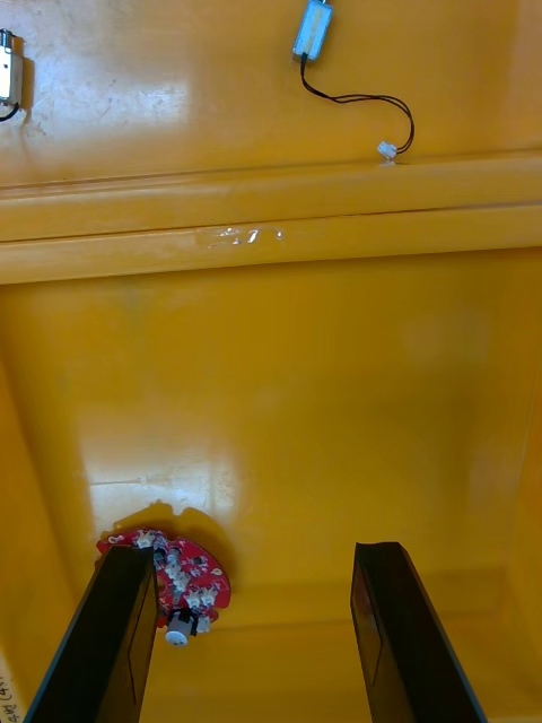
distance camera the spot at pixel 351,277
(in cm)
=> 22.9
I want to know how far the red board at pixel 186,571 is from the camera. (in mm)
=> 283
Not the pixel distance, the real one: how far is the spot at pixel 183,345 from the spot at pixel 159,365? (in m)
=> 0.019
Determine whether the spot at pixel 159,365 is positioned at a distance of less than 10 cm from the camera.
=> no
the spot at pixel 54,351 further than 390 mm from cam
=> no
